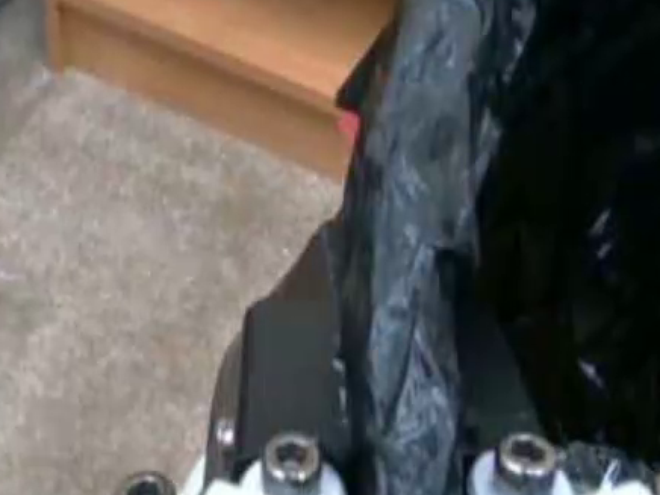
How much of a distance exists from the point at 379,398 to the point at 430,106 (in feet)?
0.115

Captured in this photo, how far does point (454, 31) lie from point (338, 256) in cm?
3.2

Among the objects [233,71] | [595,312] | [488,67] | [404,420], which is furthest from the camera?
[233,71]

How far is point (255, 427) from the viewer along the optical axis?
101mm

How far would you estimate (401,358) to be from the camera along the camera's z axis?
0.327 ft

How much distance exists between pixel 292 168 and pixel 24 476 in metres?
0.294

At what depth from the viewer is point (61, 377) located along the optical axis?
0.479 meters

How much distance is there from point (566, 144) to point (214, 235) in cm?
41.8

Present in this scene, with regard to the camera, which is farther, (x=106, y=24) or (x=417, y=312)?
(x=106, y=24)

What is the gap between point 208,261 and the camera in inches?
22.03

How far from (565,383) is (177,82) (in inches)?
19.48

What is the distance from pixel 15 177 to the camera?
57.8 cm

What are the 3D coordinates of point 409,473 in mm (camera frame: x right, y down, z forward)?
(10, 22, 95)

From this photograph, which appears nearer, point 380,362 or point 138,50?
point 380,362

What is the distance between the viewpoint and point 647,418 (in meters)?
0.215

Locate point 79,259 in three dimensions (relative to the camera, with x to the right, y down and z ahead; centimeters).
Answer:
(-18.6, 0.7, 53.9)

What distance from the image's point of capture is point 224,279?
55.2 cm

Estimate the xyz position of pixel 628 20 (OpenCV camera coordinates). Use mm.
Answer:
(66, -38, 170)

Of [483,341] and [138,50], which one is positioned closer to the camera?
[483,341]

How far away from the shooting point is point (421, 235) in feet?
0.349

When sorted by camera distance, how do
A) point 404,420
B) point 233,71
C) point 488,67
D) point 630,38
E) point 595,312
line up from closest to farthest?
point 404,420, point 488,67, point 630,38, point 595,312, point 233,71

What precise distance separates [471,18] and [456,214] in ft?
0.084

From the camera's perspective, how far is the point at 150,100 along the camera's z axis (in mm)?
660
